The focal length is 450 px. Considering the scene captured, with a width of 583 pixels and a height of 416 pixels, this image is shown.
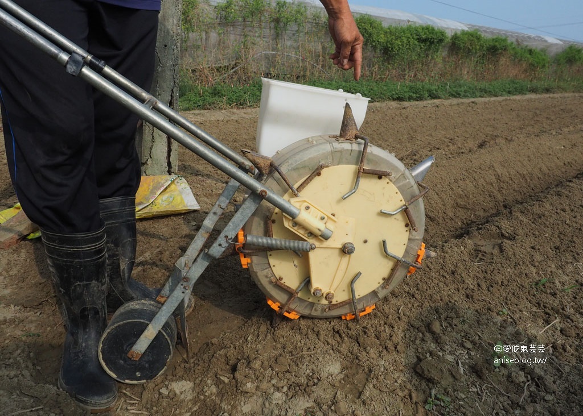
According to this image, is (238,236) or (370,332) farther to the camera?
(370,332)

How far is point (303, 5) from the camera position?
1273cm

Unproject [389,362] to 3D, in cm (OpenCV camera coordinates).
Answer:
(45, 71, 208)

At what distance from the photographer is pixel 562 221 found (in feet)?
11.3

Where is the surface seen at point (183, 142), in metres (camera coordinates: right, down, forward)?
(-0.36, -0.22, 1.50)

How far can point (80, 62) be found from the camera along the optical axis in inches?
51.8

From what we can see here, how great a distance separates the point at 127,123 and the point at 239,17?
9879mm

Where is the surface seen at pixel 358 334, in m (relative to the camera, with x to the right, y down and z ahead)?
(0.33, 0.61, 2.20)

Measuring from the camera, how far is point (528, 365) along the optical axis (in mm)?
2082

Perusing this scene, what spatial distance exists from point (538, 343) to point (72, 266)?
2.14 m

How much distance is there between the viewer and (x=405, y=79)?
44.5 feet

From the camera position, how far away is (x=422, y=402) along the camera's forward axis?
6.22 feet

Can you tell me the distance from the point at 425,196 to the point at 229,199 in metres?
2.79

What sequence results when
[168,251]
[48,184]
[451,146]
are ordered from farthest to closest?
1. [451,146]
2. [168,251]
3. [48,184]

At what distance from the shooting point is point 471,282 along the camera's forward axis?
8.70 ft

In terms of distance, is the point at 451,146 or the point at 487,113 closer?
the point at 451,146

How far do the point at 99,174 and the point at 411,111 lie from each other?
7286 mm

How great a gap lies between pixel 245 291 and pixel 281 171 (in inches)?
39.2

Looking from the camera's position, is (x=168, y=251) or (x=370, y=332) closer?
(x=370, y=332)

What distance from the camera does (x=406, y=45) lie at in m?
13.3

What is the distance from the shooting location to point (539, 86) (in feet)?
49.1

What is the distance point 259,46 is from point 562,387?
1016 cm

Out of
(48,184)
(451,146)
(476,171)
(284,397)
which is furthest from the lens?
(451,146)
